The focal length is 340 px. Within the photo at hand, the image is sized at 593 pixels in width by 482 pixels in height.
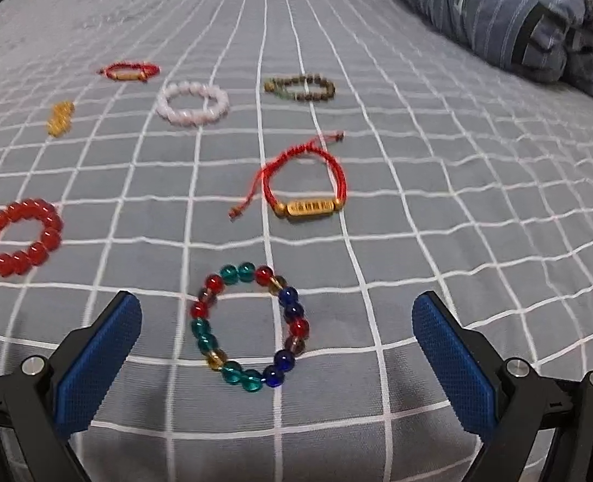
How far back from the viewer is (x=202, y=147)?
0.800 feet

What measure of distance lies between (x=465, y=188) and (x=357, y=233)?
0.11 metres

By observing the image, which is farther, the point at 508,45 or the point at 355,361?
the point at 508,45

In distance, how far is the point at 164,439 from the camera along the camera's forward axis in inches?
4.81

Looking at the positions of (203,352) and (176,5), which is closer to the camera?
(203,352)

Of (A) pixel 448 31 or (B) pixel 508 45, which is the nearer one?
(B) pixel 508 45

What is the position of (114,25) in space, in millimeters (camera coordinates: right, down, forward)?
(-356, -411, 482)

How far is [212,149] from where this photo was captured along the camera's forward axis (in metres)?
0.24

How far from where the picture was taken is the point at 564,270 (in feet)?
0.64

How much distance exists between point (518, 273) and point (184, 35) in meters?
0.53

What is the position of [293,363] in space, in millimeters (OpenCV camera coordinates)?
(-1, 57, 148)

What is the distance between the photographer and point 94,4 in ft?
2.02

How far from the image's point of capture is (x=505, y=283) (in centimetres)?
18.3

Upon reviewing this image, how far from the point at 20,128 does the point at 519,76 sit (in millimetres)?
725

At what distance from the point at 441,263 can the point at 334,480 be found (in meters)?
0.14

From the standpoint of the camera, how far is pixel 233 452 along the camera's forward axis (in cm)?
12.3

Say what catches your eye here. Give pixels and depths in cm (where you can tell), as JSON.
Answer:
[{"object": "pink bead bracelet", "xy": [192, 103]}, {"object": "brown bead bracelet", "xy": [298, 88]}, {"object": "gold bar", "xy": [311, 209], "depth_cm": 20.6}, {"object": "multicolour bead bracelet", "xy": [250, 331]}]

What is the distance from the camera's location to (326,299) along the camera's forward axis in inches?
6.88
